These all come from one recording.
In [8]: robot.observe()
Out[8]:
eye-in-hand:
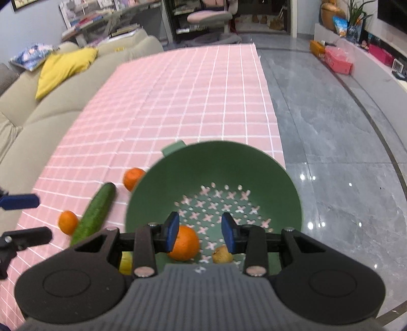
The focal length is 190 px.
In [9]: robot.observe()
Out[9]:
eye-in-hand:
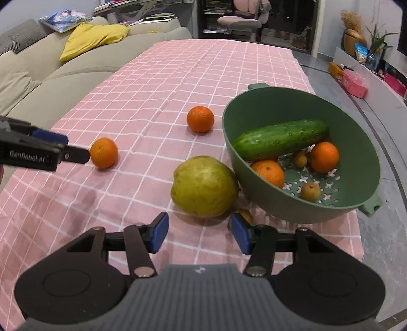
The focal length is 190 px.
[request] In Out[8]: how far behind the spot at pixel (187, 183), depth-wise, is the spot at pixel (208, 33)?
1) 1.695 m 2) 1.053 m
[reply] 1)
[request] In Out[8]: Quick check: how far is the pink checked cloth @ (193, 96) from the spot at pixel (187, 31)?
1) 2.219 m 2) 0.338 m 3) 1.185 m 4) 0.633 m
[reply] 1)
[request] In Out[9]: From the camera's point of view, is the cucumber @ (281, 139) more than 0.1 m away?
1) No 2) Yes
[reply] 2)
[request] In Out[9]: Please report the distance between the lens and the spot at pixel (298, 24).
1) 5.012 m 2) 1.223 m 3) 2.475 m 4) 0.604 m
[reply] 3)
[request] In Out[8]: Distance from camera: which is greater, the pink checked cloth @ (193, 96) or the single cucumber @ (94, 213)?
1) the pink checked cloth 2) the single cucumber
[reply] 1)
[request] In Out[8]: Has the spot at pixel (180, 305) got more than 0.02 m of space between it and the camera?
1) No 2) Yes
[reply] 2)
